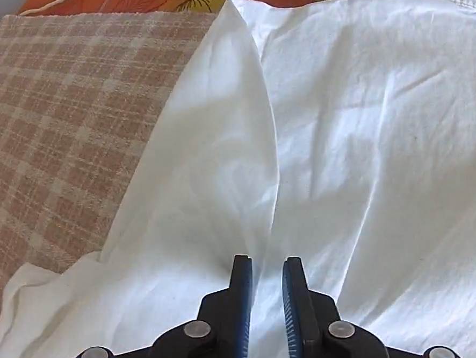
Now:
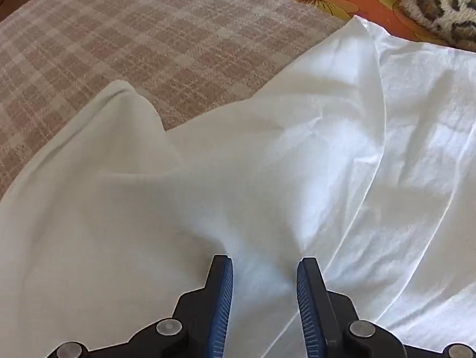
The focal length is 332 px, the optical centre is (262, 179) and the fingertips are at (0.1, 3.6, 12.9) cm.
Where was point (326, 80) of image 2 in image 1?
[206, 106]
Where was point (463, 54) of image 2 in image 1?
out of view
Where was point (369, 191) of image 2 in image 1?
[274, 224]
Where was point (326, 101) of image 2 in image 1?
[208, 137]
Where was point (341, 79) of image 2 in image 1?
[221, 98]
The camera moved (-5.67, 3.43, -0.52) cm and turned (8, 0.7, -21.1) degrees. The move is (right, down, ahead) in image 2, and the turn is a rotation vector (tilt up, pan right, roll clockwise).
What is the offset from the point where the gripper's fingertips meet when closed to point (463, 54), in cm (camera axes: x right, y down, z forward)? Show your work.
Match in image 1: out of view, so can't triangulate
Estimated depth ≈ 19.5 cm
Right of the camera ≈ 14.5 cm
Down from the camera ≈ -9.0 cm
From the fingertips = (right, down, depth) - fingertips = (14.5, -9.0, 19.5) - (0.1, 3.6, 12.9) = (14.4, -12.6, 6.6) cm
Would the fingertips close on that exact spot? no
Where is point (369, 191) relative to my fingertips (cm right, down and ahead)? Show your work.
Match in image 1: (274, 224)
Lens distortion: small
Without the rotation = (274, 224) rotated by (-8, -0.7, 21.1) degrees = (244, 272)
Parallax in x = 244 - 369 = -125 px
Pixels from centre = 244 - 262 = -18 px
Depth = (focal length × move right - pixels from centre × move ahead) / parallax = (332 × (-5.67) - (-18) × (-0.52)) / (-125) = (-1882.44 - 9.36) / (-125) = -1891.8 / (-125) = 15.1 cm
Right of the camera ≈ 5.1 cm
Down from the camera ≈ 0.6 cm
From the fingertips = (right, down, depth) - fingertips = (5.1, 0.6, 15.1) - (0.1, 3.6, 12.9) = (5.0, -3.0, 2.2) cm
Would the fingertips close on that exact spot? no
